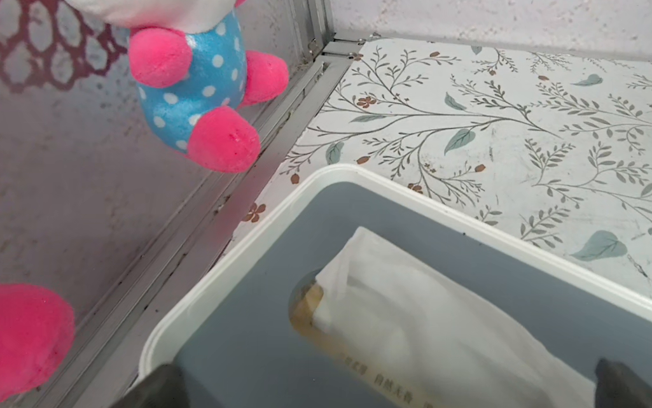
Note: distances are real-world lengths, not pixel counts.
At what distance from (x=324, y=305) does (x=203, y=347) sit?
4.7 cm

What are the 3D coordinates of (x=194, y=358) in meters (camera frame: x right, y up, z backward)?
(-0.046, -0.052, -0.178)

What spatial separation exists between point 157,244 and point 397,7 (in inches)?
12.08

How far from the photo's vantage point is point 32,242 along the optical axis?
27.6 cm

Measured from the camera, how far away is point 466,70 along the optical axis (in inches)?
13.99

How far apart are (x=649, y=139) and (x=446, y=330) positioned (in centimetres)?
23.1

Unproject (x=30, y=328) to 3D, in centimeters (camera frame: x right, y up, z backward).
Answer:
(-10.2, -3.9, -17.9)

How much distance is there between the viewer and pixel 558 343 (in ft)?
0.48

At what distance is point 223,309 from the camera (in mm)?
185

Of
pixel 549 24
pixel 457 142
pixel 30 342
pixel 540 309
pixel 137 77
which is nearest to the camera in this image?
pixel 540 309

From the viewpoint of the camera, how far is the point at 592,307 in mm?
151

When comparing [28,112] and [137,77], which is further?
[28,112]

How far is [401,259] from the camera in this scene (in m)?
0.17

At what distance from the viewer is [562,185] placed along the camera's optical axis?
0.841 feet

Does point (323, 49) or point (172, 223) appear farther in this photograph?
point (323, 49)

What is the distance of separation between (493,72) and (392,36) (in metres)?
0.13

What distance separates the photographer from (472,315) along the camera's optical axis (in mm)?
150

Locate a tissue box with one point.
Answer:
(481, 221)
